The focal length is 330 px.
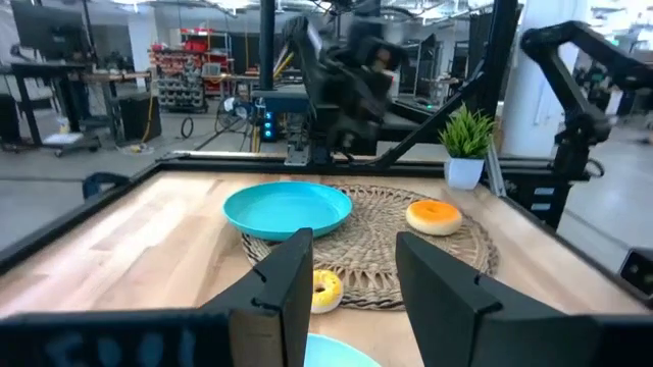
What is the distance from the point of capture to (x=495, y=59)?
2.141 ft

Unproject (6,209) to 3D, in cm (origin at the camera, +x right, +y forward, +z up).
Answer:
(-195.3, 198.2, -12.6)

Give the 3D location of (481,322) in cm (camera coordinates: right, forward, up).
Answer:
(2.8, 6.1, -2.5)

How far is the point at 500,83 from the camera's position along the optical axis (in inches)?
26.16

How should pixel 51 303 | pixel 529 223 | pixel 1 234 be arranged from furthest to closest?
pixel 1 234, pixel 529 223, pixel 51 303

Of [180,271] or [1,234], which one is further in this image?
[1,234]

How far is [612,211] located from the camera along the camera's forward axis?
222.9 cm

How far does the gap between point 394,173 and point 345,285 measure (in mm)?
376

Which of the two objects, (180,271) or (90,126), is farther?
(90,126)

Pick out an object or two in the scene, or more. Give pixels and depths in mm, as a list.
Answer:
- yellow donut [327,291]: 319 mm
- teal plate [289,208]: 500 mm

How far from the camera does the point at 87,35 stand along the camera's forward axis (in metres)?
3.185

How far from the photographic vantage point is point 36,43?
9.714 feet

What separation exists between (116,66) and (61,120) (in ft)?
3.070

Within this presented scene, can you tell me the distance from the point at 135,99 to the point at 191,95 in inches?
31.35

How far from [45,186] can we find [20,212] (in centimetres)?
40.6

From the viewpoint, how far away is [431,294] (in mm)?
80

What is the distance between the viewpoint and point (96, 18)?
12.232 ft

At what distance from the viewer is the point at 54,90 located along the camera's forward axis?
3.284m
